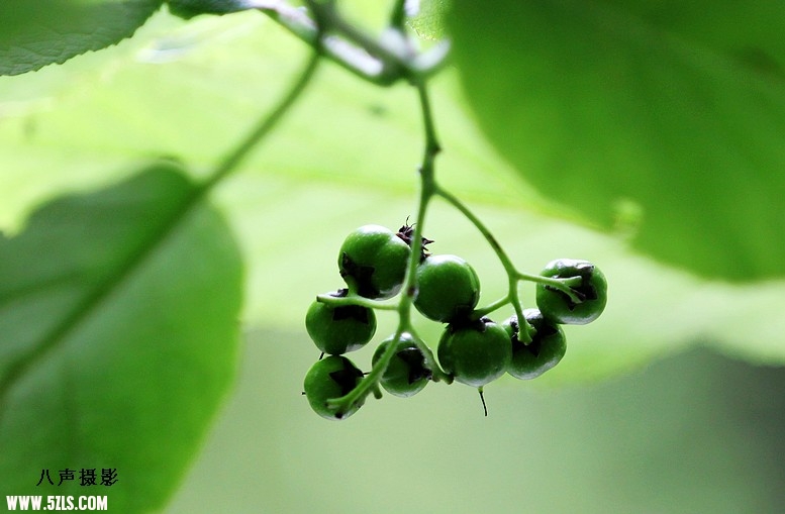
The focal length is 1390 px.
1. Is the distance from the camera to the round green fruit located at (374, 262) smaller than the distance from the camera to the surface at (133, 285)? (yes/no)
Yes.
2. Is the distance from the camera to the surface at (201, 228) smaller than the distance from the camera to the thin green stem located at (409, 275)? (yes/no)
No.
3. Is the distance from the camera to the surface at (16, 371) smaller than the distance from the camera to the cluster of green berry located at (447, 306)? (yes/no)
No.
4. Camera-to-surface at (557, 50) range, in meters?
Roughly 0.173 m.
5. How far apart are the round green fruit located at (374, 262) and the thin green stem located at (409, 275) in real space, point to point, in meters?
Just about 0.007 m.
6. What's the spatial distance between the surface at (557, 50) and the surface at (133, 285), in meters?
Around 0.062 m.
